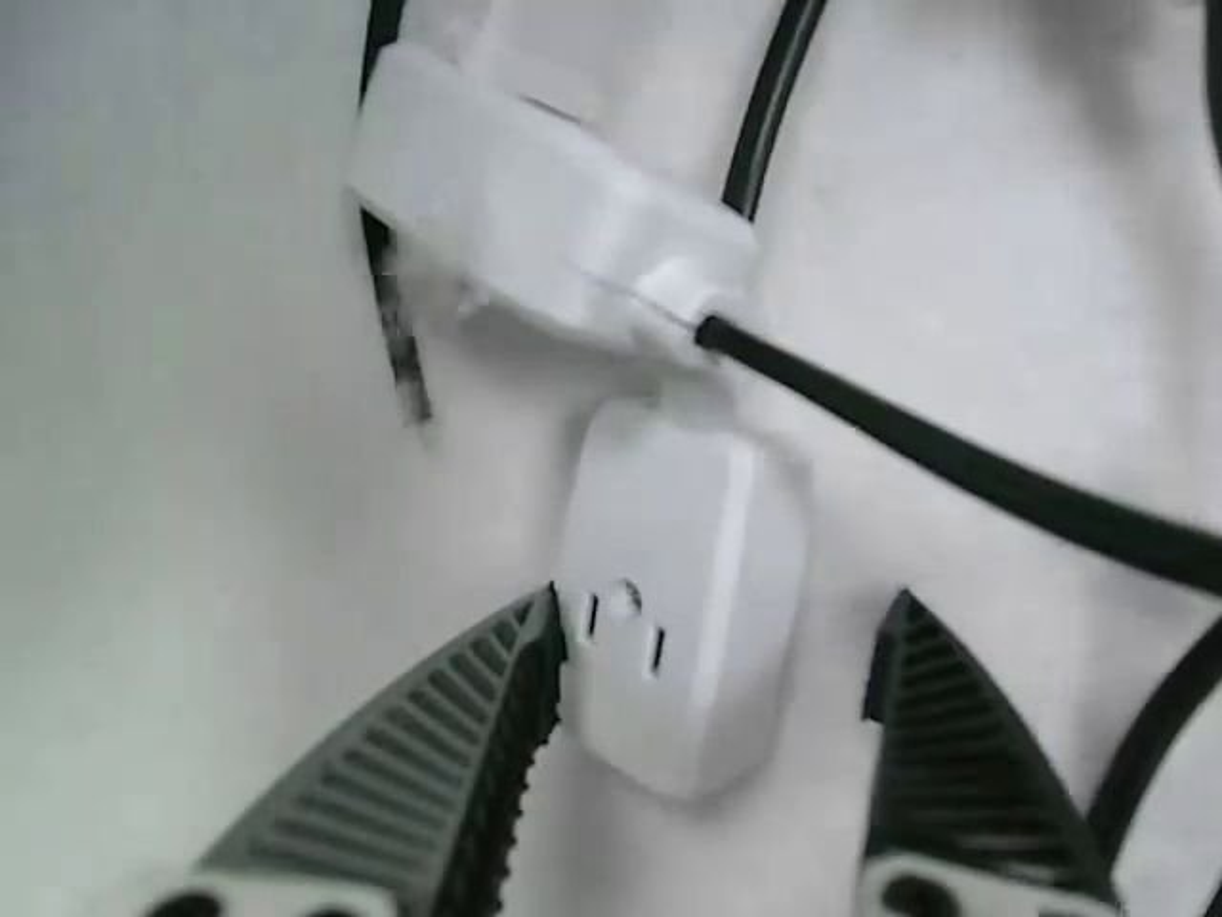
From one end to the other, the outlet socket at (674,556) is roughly fifty-eight millimetres.
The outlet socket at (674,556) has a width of forty millimetres.
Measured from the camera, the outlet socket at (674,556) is one hundred thirty-one millimetres away.
